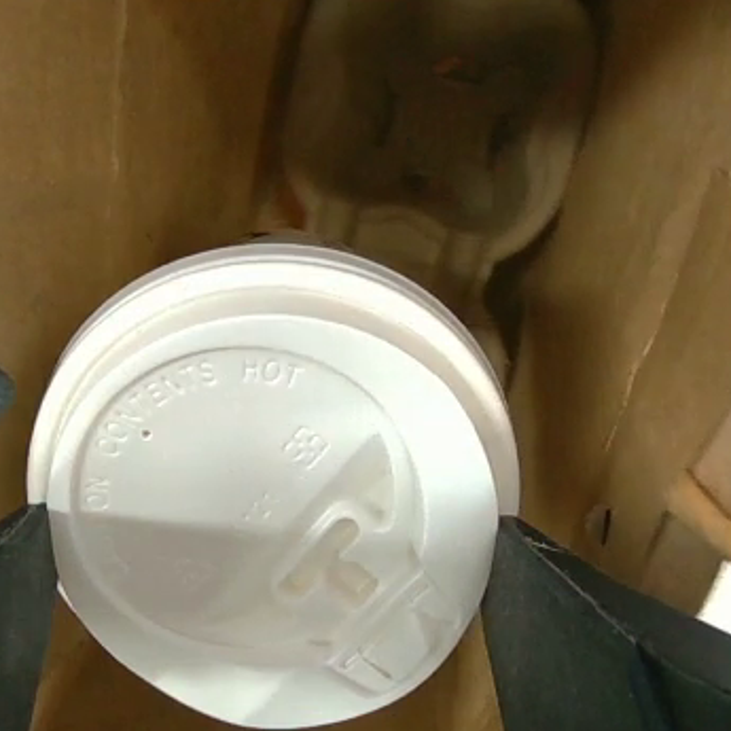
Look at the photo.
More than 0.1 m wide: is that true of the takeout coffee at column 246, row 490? No.
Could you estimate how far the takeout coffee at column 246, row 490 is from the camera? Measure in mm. 140 mm.
